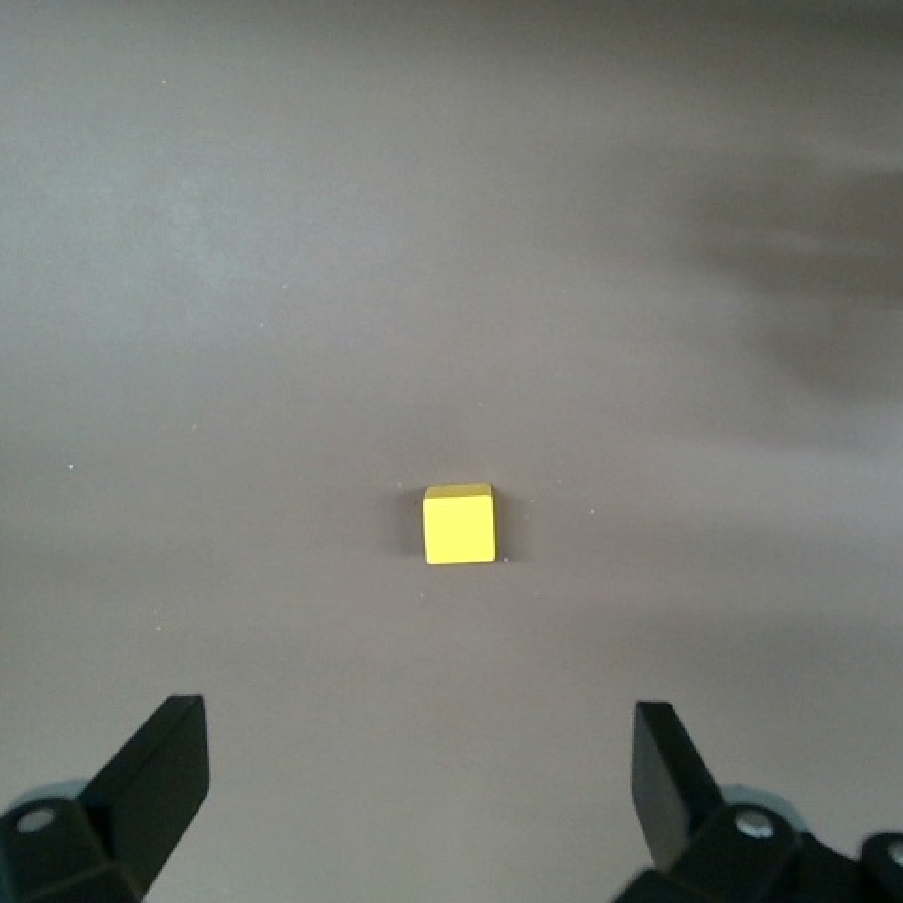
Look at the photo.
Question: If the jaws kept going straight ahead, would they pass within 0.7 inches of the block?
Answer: nope

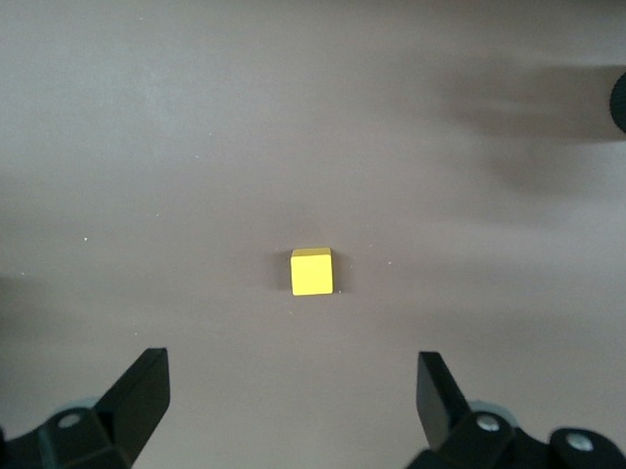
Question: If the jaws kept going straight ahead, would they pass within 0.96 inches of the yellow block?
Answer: nope

